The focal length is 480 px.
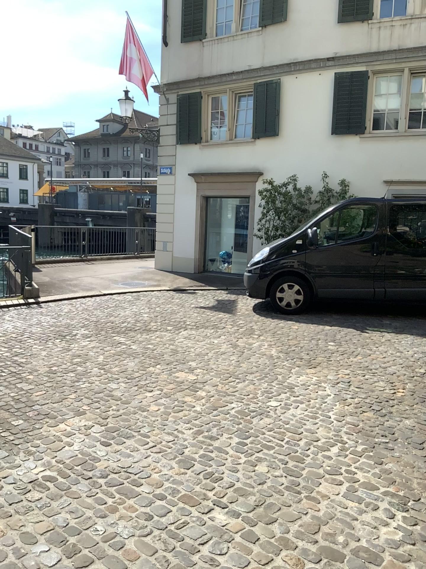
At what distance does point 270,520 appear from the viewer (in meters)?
2.37

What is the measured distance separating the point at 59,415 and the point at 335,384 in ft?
7.89

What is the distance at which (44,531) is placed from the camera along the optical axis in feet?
7.42

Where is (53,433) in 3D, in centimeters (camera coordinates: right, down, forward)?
(-110, 103, 327)

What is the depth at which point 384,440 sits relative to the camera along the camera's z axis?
3.31 m

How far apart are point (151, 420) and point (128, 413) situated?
0.69 ft

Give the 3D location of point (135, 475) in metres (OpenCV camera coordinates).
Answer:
(-0.45, 1.11, 2.75)

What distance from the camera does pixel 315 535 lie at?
2256 mm

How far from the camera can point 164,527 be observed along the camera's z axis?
2301mm

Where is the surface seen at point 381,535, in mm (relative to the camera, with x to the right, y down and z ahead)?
(796, 1197, 2258)

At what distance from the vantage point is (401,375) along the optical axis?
468 centimetres

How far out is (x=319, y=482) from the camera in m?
2.72

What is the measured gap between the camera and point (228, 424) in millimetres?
3475

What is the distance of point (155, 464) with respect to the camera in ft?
9.48

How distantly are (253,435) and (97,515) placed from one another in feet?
4.13
